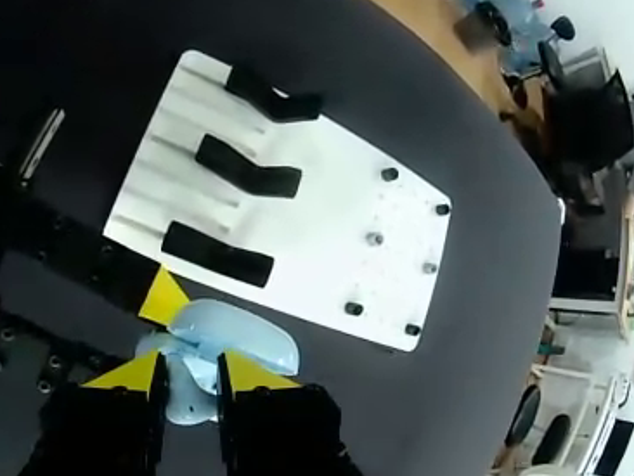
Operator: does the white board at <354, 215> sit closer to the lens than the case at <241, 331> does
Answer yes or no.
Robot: No.
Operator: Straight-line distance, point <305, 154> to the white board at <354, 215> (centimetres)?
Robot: Approximately 6.4 cm.
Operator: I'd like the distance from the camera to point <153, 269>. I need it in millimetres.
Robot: Approximately 115 mm.
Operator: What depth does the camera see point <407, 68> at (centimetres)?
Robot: Approximately 36.6 cm.
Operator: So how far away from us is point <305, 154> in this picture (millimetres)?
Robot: Approximately 283 mm.
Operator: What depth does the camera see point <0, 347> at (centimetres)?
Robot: Approximately 8.6 cm.
